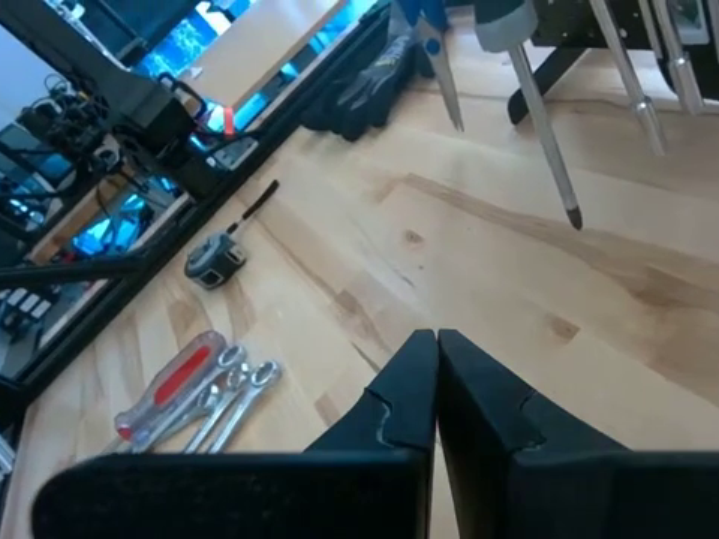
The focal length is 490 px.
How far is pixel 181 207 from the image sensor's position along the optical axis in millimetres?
692

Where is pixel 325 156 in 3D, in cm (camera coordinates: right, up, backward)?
(-3.6, 12.5, -54.1)

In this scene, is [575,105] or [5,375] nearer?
[575,105]

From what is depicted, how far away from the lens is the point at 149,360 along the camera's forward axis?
20.14 inches

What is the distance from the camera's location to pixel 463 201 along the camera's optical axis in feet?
1.129

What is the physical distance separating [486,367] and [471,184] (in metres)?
0.287

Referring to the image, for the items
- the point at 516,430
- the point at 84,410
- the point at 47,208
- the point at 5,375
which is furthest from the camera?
the point at 47,208

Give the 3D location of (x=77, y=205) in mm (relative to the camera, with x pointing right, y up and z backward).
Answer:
(-949, 216, -1730)

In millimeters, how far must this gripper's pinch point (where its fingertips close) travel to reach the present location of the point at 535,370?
143

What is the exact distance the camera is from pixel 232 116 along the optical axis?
5.463 ft

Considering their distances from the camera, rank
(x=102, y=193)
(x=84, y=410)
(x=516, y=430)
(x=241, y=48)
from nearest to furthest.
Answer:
(x=516, y=430) → (x=84, y=410) → (x=102, y=193) → (x=241, y=48)

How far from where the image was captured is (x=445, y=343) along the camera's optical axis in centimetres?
9.6

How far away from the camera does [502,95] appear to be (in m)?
0.395

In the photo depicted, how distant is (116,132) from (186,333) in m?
0.261

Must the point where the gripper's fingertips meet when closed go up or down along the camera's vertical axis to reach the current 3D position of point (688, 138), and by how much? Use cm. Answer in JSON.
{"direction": "up", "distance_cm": 9.1}

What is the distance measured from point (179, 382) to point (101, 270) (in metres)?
0.304

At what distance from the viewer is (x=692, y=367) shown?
187 millimetres

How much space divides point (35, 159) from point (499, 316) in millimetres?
2843

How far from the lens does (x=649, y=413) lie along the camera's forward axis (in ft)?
0.615

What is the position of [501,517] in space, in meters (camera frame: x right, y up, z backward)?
(0.018, -0.031, -0.059)

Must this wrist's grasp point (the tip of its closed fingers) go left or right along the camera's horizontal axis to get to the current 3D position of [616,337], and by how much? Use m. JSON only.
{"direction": "right", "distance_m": 0.098}

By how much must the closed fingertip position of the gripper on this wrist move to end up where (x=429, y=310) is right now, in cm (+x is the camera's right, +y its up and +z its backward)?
(2.3, -0.8, -19.4)

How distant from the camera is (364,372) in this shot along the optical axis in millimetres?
305

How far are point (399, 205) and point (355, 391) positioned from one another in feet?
0.526

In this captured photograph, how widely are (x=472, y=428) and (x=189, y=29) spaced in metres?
3.995

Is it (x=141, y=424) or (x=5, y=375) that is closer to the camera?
(x=141, y=424)

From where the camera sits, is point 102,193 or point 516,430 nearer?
point 516,430
